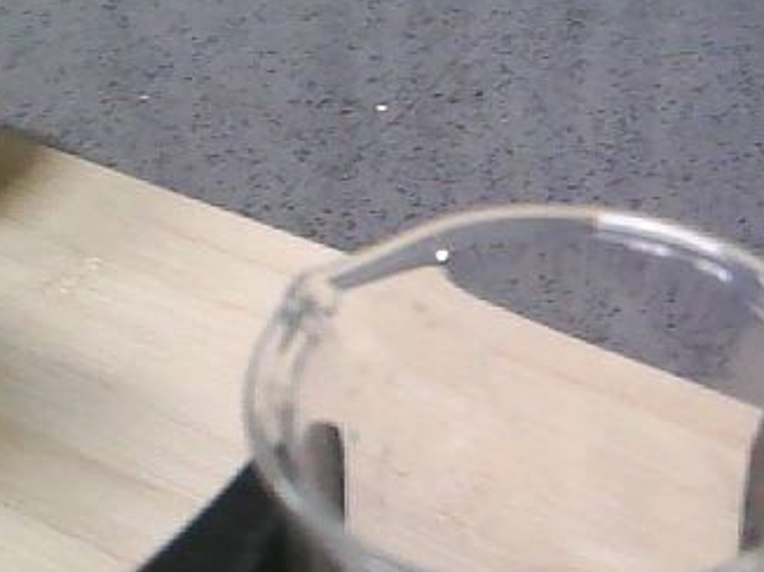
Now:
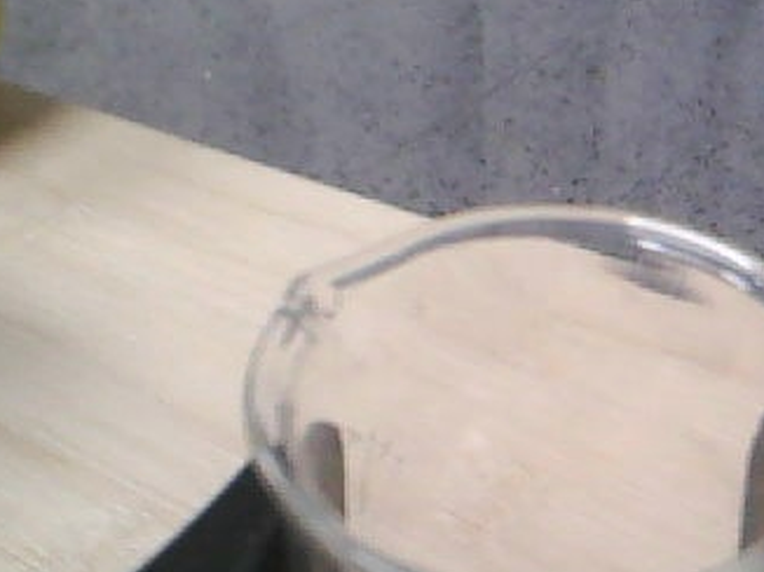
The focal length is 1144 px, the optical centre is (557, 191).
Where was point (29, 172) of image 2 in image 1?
[39, 224]
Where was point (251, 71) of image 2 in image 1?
[185, 92]
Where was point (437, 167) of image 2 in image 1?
[366, 198]
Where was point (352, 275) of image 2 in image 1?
moved
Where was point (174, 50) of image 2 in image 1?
[107, 67]
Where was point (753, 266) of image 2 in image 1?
moved
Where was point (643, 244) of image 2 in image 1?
moved
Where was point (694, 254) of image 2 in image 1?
moved
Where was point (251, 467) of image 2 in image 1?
on the gripper
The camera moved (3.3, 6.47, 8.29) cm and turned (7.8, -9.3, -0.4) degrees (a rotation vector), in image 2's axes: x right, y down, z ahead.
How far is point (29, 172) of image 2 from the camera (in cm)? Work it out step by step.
Match in image 1: (39, 224)
Lens distortion: small
With the camera's turn undone = (39, 224) rotated by (-7.8, 9.3, 0.4) degrees = (244, 373)
Shift in x = 244 - 29 = 215 px
Pixels from centre = 244 - 557 = -313 px
Depth = (focal length × move right - pixels from centre × move ahead) / shift = (1144 × 3.3 - (-313) × 8.29) / 215 = (3775.2 - (-2594.77)) / 215 = 6369.97 / 215 = 29.6 cm
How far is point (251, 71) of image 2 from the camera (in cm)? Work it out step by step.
Match in image 1: (185, 92)
Lens distortion: small
With the camera's turn undone = (185, 92) rotated by (-7.8, 9.3, 0.4) degrees = (383, 247)
Shift in y = 247 - 71 = 176 px
Pixels from centre = 247 - 191 = 56 px
Depth = (focal length × move down - pixels from centre × move ahead) / shift = (1144 × 6.47 - 56 × 8.29) / 176 = (7401.68 - 464.24) / 176 = 6937.44 / 176 = 39.4 cm
